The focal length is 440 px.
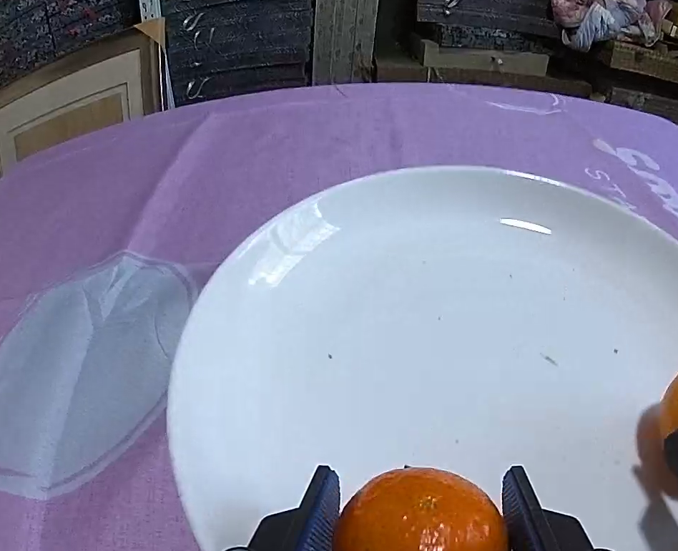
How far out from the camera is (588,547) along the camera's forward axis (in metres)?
0.065

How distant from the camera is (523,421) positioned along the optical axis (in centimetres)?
15.2

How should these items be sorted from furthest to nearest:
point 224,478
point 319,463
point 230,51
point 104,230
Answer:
point 230,51, point 104,230, point 319,463, point 224,478

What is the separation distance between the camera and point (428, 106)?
43.1 cm

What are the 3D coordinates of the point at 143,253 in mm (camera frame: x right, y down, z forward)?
(-128, -19, 268)

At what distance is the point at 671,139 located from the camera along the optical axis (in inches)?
16.77

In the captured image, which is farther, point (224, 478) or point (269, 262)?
point (269, 262)

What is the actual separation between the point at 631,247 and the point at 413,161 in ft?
0.587

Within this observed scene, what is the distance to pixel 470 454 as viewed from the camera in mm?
144

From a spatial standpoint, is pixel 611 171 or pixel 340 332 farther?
pixel 611 171

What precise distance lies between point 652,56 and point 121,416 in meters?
1.361

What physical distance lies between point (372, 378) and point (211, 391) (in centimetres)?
6.5

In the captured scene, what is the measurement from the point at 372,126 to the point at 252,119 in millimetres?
126

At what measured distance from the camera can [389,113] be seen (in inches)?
16.34

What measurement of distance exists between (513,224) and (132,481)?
0.229 metres

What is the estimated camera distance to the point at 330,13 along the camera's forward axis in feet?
3.419

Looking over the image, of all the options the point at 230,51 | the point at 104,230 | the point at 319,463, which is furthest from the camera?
the point at 230,51

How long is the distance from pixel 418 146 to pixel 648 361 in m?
0.251

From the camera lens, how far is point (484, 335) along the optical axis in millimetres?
186

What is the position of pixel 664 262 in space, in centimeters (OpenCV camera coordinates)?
(17.3, -1.5, 19.2)

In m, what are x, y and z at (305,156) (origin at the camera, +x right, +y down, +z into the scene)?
(-0.030, -0.096, 0.347)

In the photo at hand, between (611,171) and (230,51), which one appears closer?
(611,171)

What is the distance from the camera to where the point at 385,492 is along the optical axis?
9.3 centimetres
